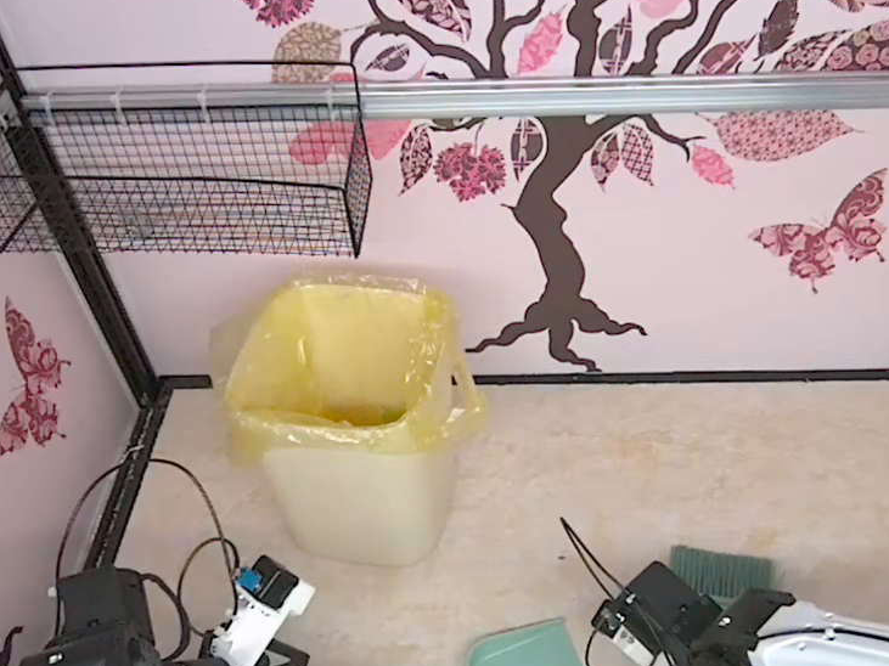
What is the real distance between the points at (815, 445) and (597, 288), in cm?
35.6
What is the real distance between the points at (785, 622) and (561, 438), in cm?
57.2
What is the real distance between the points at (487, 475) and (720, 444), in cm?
31.0
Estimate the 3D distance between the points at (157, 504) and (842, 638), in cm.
84.8
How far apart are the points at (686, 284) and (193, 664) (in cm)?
78.9
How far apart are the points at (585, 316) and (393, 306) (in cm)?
34.0
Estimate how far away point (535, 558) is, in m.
1.05
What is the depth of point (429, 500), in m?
0.96
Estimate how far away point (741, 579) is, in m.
1.02
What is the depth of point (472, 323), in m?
1.21
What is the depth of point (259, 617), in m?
0.70
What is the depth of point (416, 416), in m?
0.84
